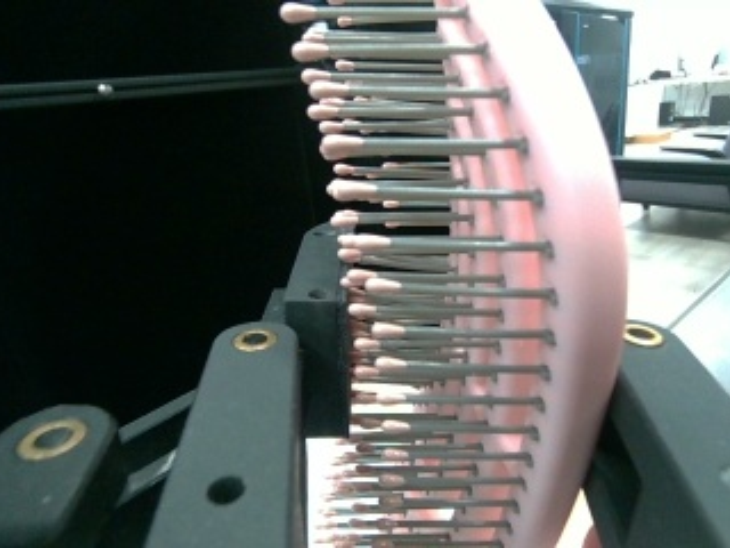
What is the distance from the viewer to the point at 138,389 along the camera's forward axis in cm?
117.5

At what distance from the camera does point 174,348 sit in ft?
3.939

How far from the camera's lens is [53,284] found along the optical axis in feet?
3.362

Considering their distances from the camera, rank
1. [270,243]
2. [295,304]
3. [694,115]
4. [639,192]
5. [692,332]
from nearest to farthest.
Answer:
[295,304] < [270,243] < [692,332] < [639,192] < [694,115]

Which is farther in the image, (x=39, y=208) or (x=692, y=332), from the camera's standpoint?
(x=692, y=332)

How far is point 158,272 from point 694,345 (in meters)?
1.879

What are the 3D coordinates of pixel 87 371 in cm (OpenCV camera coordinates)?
(-60.7, 21.2, 110.0)

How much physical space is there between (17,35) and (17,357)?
610mm

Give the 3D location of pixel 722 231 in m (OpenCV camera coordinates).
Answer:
(2.216, -0.263, 2.974)

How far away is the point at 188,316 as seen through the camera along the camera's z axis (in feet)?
3.948

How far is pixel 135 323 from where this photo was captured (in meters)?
1.136

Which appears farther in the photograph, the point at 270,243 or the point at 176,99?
the point at 270,243

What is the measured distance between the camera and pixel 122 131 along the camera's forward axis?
1033 mm

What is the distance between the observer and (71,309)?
3.452 ft

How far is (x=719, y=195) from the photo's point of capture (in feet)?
8.881

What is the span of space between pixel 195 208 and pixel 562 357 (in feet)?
3.876

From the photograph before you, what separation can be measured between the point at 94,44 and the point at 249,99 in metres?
0.332

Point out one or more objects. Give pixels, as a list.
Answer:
- hairbrush (493,275)
